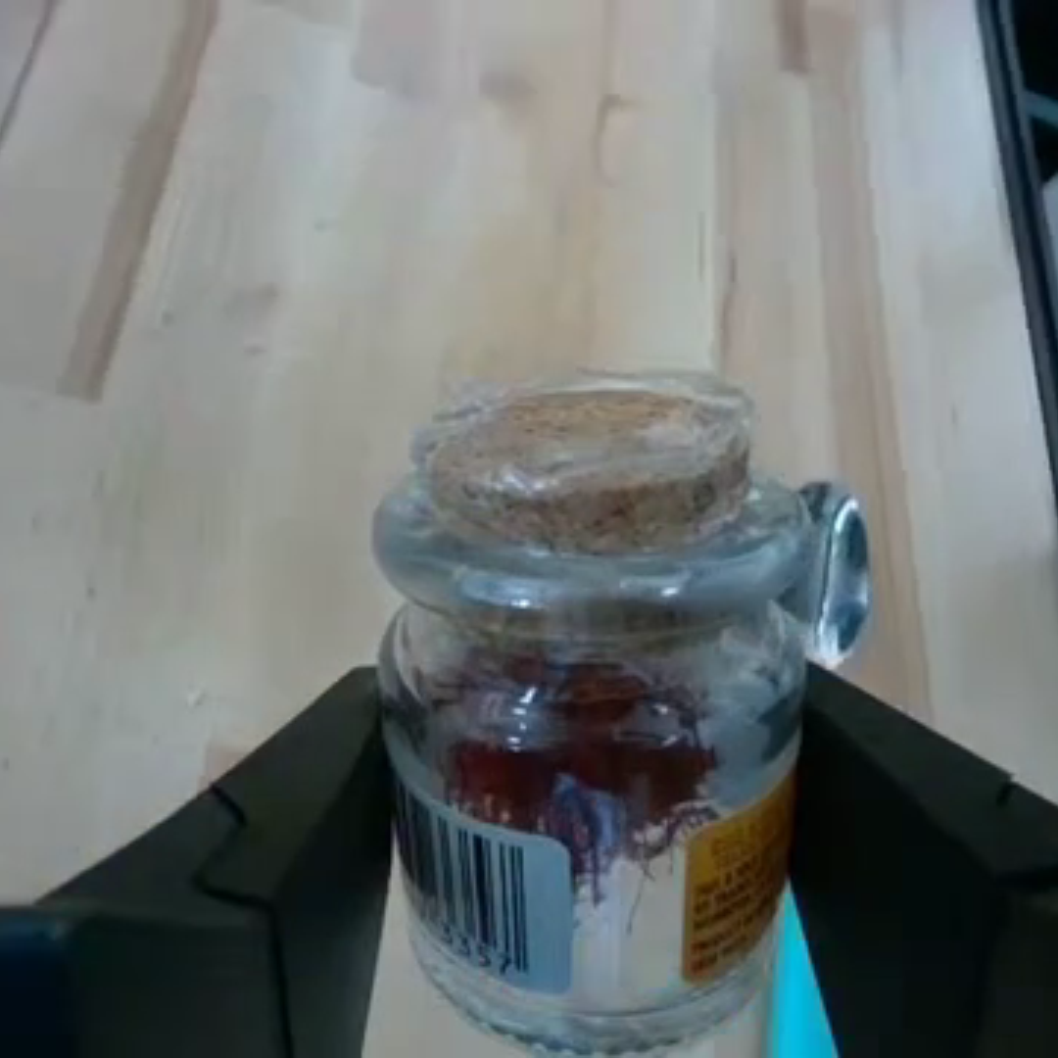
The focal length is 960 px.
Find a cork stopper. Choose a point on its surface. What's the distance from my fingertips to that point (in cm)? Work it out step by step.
Where the fingertips would meet: pixel (575, 704), depth ~ 11.0 cm
Cork stopper: pixel (586, 465), depth ~ 7.5 cm
Forward = object depth - fingertip depth = 7.5 - 11.0 = -3.5 cm
Right of the fingertips ~ -0.2 cm
Down from the fingertips ~ -2.5 cm
Straight-line distance = sqrt(forward**2 + right**2 + down**2) = sqrt((-3.5)**2 + (-0.2)**2 + (-2.5)**2) = 4.3 cm
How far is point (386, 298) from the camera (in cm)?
28.2
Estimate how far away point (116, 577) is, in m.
0.229
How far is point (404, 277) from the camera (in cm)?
28.7
